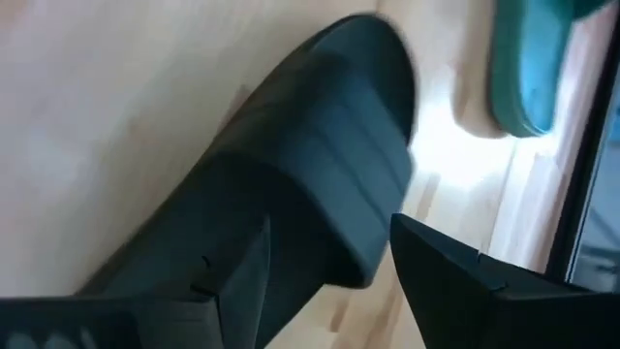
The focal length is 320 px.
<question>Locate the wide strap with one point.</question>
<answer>x=320, y=165</answer>
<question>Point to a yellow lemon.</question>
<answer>I can't see the yellow lemon here.</answer>
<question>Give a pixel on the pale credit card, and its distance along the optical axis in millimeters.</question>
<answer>This image doesn't seem to have a pale credit card in it.</answer>
